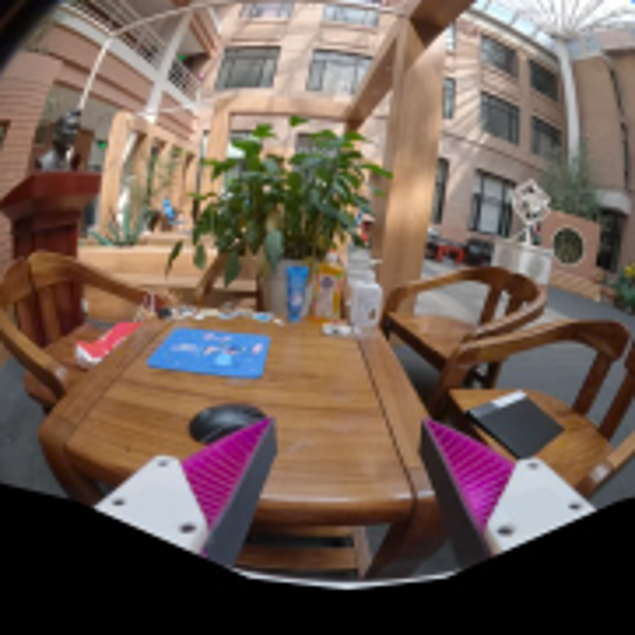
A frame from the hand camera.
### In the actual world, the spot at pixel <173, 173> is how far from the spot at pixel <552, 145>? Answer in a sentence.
The distance from the spot at pixel <173, 173> to the spot at pixel <552, 145> is 9.99 m.

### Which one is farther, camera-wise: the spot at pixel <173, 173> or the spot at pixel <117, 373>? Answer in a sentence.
Checking the spot at pixel <173, 173> against the spot at pixel <117, 373>, the farther from the camera turns out to be the spot at pixel <173, 173>.

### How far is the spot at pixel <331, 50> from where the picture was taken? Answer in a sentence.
The spot at pixel <331, 50> is at a depth of 4.97 m.

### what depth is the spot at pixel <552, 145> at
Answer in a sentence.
From where the picture was taken, the spot at pixel <552, 145> is about 5.65 m away.

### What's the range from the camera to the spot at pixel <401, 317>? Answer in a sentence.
The depth at the spot at pixel <401, 317> is 1.57 m.

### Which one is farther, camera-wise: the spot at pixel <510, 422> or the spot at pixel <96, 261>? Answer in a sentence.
Between the spot at pixel <510, 422> and the spot at pixel <96, 261>, the greater distance from the camera belongs to the spot at pixel <96, 261>.

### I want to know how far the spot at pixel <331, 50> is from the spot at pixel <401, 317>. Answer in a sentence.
distance from the spot at pixel <331, 50> to the spot at pixel <401, 317> is roughly 6.98 m

